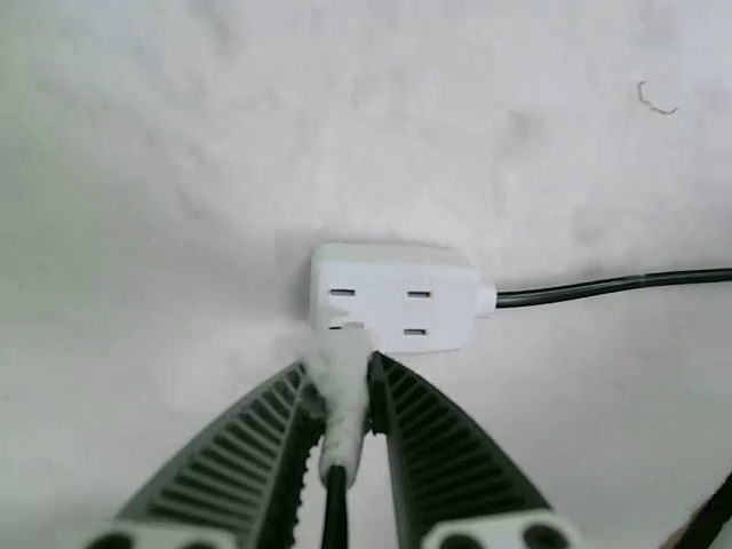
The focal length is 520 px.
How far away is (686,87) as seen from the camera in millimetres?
138

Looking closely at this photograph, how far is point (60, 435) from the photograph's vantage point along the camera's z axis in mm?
188

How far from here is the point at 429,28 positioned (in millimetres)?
132

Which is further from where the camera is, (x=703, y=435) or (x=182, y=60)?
(x=703, y=435)

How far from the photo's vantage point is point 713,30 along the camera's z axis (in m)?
0.132

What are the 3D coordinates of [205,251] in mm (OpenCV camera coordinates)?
(-45, -5, 157)

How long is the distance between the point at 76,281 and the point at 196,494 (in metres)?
0.104

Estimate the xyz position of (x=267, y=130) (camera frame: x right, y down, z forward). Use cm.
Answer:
(-2.4, -3.7, 14.2)

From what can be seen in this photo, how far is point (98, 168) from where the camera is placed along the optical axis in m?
0.146

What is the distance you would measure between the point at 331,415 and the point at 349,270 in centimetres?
4.8

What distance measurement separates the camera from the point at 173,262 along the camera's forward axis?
0.521 ft

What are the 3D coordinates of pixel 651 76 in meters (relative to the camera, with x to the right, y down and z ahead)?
(0.078, -0.050, 0.137)

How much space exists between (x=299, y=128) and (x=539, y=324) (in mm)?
98

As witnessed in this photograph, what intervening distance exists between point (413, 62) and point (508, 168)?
0.130 ft

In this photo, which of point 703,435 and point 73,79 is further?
point 703,435

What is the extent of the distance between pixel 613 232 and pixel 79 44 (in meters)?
0.156

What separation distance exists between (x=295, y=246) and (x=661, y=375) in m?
0.132

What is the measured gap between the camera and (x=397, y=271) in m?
0.150

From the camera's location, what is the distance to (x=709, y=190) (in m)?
0.151

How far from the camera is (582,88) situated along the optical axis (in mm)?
138
